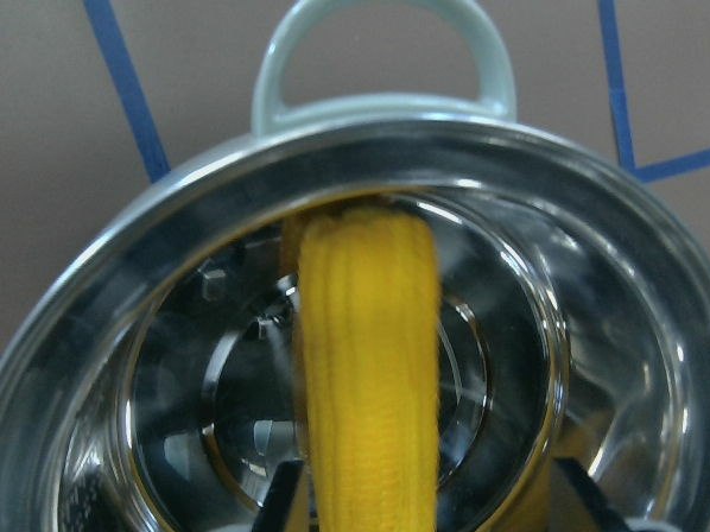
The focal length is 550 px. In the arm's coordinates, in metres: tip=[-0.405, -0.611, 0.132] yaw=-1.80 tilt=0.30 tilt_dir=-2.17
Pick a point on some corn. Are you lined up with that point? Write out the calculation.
Corn: at (368, 272)
Spot straight below the gripper: (391, 432)
Error right in the picture ≈ -0.007 m
Error up in the picture ≈ 0.057 m
Picture right, in the arm's axes = (cos(yaw), sin(yaw)) = (cos(-1.80), sin(-1.80)) = (-0.227, -0.974)
Picture up, in the arm's axes = (-sin(yaw), cos(yaw)) = (0.974, -0.227)
Move = error right * picture right + error up * picture up = -0.007 * (-0.227, -0.974) + 0.057 * (0.974, -0.227) = (0.057, -0.006) m
Target = tip + move = (-0.405, -0.611) + (0.057, -0.006) = (-0.348, -0.617) m
Length of the move = sqrt(0.057^2 + (-0.006)^2) = 0.057 m
Lined up (within 0.02 m)? 0.057 >= 0.02, so no
